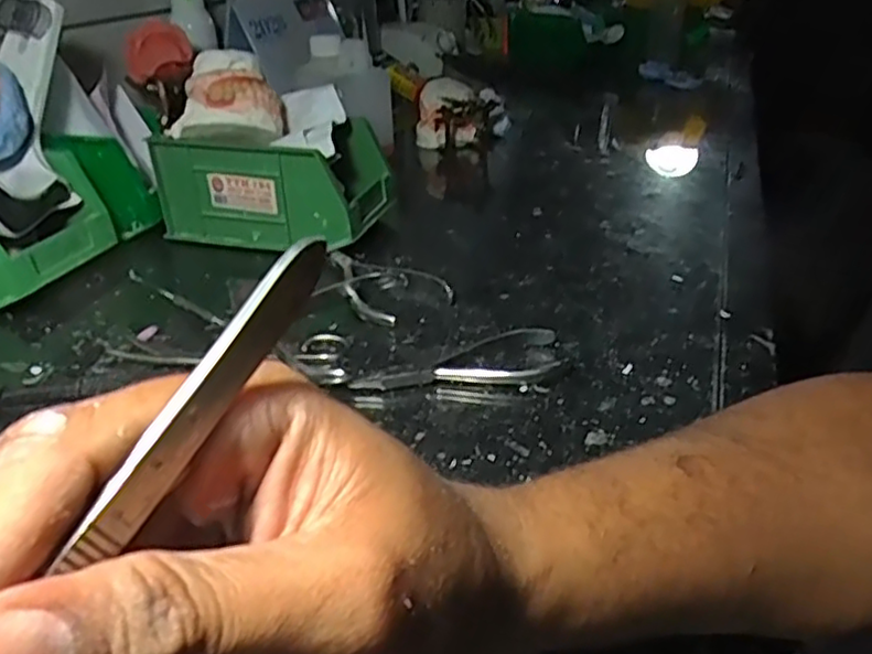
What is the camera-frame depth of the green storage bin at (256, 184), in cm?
60.7
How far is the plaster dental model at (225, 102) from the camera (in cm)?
56.8
